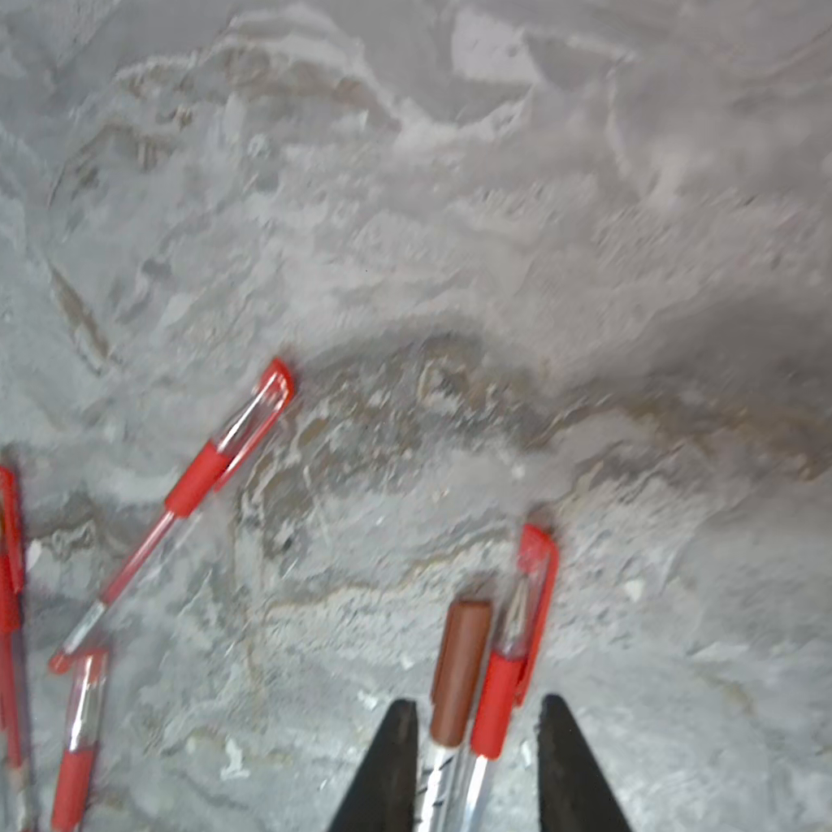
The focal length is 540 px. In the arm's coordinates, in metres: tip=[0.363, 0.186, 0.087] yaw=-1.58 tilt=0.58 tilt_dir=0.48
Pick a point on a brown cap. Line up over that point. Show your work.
Brown cap: pixel (465, 634)
Spot straight below the gripper: (555, 610)
Error right in the picture ≈ -0.026 m
Error up in the picture ≈ -0.007 m
Picture right, in the arm's axes = (cos(yaw), sin(yaw)) = (cos(-1.58), sin(-1.58)) = (-0.009, -1.000)
Picture up, in the arm's axes = (-sin(yaw), cos(yaw)) = (1.000, -0.009)
Move = error right × picture right + error up × picture up = -0.026 × (-0.009, -1.000) + (-0.007) × (1.000, -0.009) = (-0.007, 0.026) m
Goal = tip + move = (0.363, 0.186) + (-0.007, 0.026) = (0.356, 0.212) m
Length of the move = √((-0.007)² + 0.026²) = 0.027 m
Already lined up (within 0.02 m)? 0.027 ≥ 0.02, so no
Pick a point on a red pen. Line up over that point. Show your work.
Red pen: pixel (232, 444)
Spot straight below the gripper: (555, 610)
Error right in the picture ≈ -0.114 m
Error up in the picture ≈ 0.046 m
Picture right, in the arm's axes = (cos(yaw), sin(yaw)) = (cos(-1.58), sin(-1.58)) = (-0.009, -1.000)
Picture up, in the arm's axes = (-sin(yaw), cos(yaw)) = (1.000, -0.009)
Move = error right × picture right + error up × picture up = -0.114 × (-0.009, -1.000) + 0.046 × (1.000, -0.009) = (0.047, 0.114) m
Goal = tip + move = (0.363, 0.186) + (0.047, 0.114) = (0.410, 0.300) m
Length of the move = √(0.047² + 0.114²) = 0.123 m
Already lined up (within 0.02 m)? 0.123 ≥ 0.02, so no
